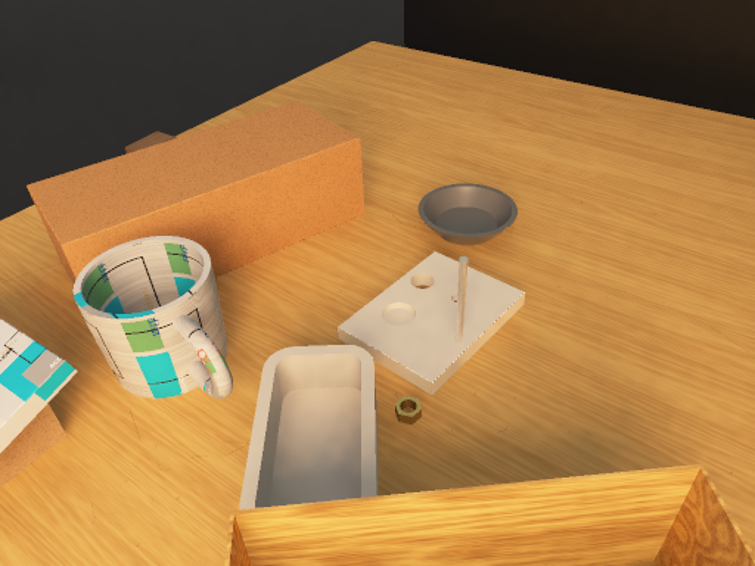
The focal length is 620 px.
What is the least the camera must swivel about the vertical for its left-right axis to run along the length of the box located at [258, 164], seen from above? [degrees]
36°
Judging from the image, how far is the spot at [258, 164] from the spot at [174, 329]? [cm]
14.9 cm
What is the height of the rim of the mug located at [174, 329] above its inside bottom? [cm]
5.8 cm
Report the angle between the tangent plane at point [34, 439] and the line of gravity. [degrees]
0°
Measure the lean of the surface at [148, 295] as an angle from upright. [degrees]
3°
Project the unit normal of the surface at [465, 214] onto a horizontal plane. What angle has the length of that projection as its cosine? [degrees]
89°
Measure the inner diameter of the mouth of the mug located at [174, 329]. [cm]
6.4 cm
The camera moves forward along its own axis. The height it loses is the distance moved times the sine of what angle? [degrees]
39°
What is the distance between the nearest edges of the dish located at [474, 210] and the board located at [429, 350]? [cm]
1.5 cm
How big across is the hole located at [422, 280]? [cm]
1.6 cm
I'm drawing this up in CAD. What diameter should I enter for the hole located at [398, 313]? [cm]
2.1 cm
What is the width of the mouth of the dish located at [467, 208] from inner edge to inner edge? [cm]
6.5 cm
